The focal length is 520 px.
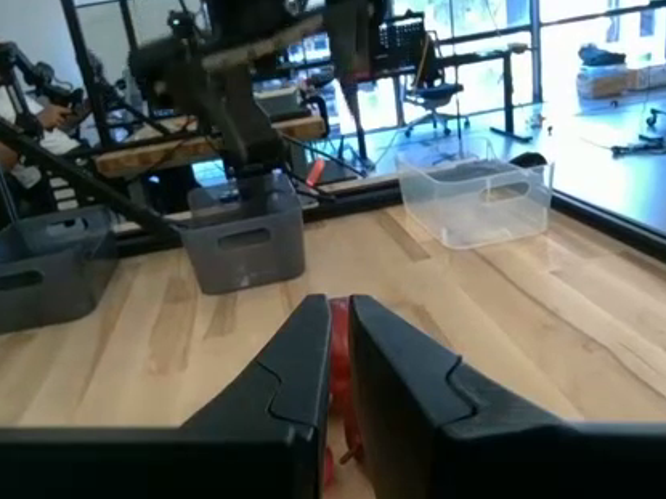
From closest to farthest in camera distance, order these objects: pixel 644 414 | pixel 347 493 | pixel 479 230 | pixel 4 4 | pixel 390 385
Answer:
pixel 390 385
pixel 347 493
pixel 644 414
pixel 479 230
pixel 4 4

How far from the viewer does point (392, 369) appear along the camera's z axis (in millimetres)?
75

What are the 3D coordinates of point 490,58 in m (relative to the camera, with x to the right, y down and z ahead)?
(1.158, -1.413, 3.892)

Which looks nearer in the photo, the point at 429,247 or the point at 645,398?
the point at 645,398

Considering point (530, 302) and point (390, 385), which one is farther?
point (530, 302)

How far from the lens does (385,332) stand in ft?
0.285

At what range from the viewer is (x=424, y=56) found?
12.114ft

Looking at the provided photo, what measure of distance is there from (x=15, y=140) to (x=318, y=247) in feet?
1.508

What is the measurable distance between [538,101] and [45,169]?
4141 millimetres

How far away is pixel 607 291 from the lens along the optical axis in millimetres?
474

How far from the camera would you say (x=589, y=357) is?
39.1cm

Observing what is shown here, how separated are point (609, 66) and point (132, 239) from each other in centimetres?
441.6

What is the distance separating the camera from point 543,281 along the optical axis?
0.505 metres

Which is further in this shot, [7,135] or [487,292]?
[7,135]

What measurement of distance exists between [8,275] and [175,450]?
23.69 inches

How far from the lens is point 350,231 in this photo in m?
0.708

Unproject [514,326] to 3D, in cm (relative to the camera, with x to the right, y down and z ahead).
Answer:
(14.9, 6.4, 44.2)

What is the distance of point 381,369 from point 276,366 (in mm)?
16

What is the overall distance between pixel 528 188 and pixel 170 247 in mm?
486

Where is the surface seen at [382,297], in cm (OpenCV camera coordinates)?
(4.8, 4.7, 52.0)

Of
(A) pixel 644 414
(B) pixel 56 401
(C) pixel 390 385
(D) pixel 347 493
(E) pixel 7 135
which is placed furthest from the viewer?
(E) pixel 7 135

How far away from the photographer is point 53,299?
554 mm

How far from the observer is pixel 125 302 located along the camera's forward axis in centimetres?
59.3
